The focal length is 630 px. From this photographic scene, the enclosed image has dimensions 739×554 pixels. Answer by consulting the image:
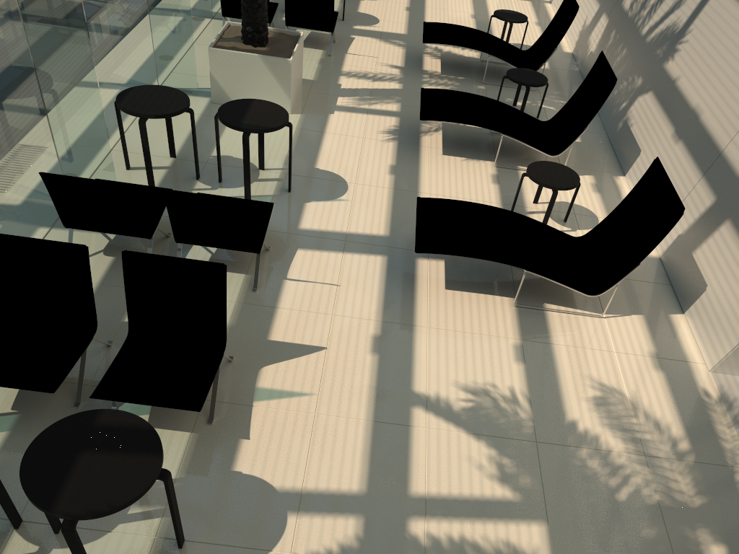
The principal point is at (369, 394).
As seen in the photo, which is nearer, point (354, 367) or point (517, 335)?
point (354, 367)

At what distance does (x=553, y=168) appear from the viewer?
21.6 feet

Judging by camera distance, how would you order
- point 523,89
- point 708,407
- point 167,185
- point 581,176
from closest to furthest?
point 708,407 < point 167,185 < point 581,176 < point 523,89

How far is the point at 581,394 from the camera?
199 inches

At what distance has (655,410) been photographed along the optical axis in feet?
16.4

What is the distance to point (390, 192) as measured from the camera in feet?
22.6

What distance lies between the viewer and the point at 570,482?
14.5 ft

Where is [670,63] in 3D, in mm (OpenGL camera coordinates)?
(3574, 3919, -7463)

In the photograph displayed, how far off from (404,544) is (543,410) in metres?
1.67

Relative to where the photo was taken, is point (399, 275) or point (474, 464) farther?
point (399, 275)

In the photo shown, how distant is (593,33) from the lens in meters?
10.1

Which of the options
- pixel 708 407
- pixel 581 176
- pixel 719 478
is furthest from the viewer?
pixel 581 176

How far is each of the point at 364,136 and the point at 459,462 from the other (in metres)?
4.97

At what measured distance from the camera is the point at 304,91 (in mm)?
8435

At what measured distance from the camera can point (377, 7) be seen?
11262mm

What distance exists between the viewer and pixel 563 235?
6.13 meters

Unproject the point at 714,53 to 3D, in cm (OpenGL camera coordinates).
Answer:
(365, 360, -664)

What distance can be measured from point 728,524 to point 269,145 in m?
6.03

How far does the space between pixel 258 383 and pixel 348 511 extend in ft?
4.20

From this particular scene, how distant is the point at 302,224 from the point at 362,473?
3.04 meters

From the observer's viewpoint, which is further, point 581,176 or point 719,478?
point 581,176

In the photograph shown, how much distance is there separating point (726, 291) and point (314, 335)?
3595 mm

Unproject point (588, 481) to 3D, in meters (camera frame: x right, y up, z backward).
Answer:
(1.55, -0.62, -4.45)
